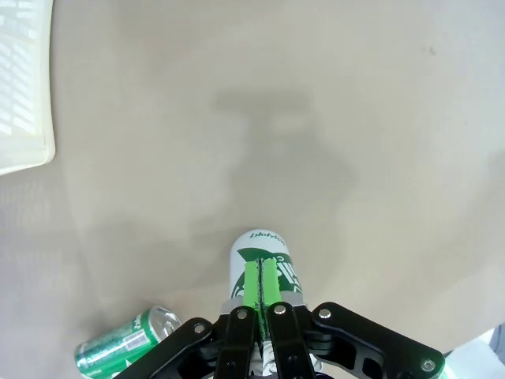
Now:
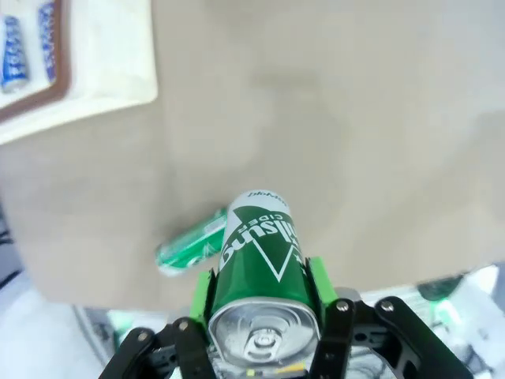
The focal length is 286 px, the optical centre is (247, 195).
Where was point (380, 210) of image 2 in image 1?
[381, 290]
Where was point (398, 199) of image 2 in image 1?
[405, 272]
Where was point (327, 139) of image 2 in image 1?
[306, 202]
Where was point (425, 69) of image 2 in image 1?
[442, 88]
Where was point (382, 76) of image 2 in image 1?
[387, 101]
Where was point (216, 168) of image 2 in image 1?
[138, 253]
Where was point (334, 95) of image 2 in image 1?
[318, 134]
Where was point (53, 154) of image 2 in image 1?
out of view
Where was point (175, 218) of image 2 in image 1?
[93, 317]
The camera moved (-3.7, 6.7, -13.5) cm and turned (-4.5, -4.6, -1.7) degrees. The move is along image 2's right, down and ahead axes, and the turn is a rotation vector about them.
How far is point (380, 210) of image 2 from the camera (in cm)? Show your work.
In image 1: (381, 290)
Lens distortion: too large to triangulate
Depth ≈ 42.0 cm
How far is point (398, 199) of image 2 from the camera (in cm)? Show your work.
In image 1: (405, 272)
Lens distortion: too large to triangulate
Depth ≈ 41.7 cm
